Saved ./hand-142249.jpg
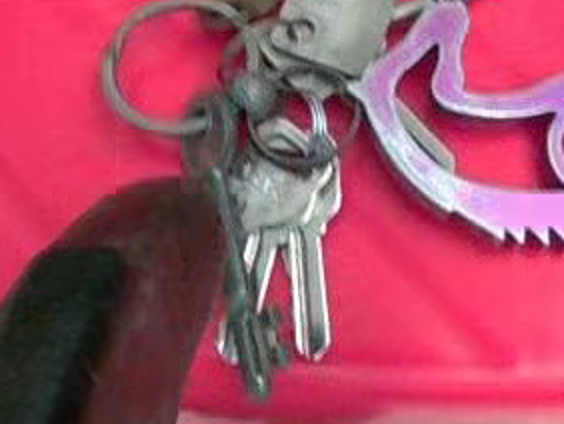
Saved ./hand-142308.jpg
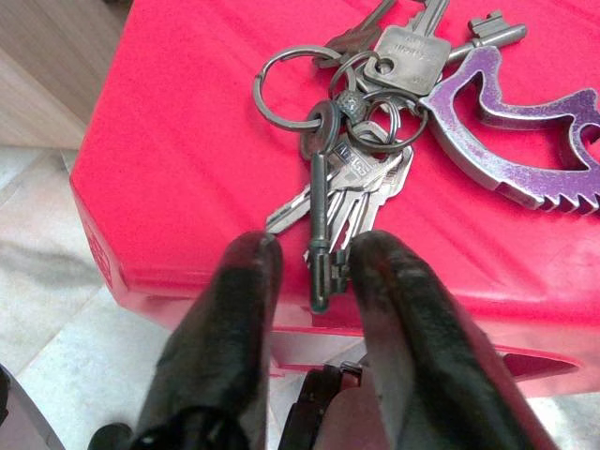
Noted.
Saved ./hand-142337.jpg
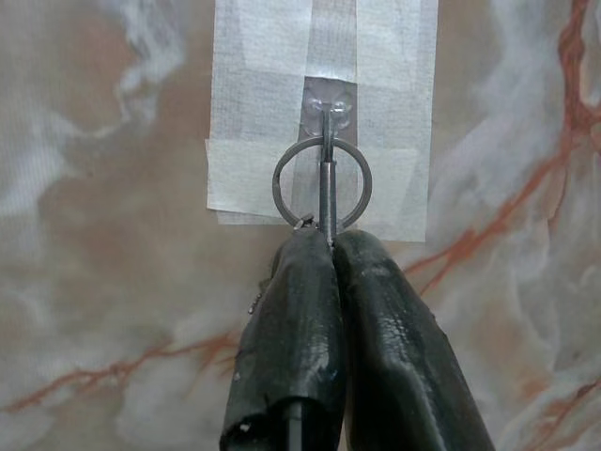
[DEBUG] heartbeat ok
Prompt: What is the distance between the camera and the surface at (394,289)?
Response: 2.6 inches

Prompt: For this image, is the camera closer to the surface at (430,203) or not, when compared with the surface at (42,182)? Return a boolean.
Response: false

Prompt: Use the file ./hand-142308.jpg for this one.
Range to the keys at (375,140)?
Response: 4.6 inches

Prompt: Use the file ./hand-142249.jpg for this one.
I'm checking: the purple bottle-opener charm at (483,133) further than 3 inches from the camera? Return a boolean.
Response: true

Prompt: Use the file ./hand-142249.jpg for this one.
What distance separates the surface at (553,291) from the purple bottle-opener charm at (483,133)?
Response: 1.3 inches

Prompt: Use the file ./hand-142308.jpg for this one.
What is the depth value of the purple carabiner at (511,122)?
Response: 4.2 inches

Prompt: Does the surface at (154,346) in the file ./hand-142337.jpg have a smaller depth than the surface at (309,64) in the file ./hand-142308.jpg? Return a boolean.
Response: false

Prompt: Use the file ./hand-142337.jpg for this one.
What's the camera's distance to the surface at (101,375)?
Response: 6.4 inches

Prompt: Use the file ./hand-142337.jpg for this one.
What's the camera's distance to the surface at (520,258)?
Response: 7.6 inches

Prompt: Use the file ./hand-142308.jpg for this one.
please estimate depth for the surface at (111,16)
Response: 20.2 inches

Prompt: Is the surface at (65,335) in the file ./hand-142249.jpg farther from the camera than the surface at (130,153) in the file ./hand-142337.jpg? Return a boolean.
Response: false

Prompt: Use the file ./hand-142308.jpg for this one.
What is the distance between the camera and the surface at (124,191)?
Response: 5.0 inches

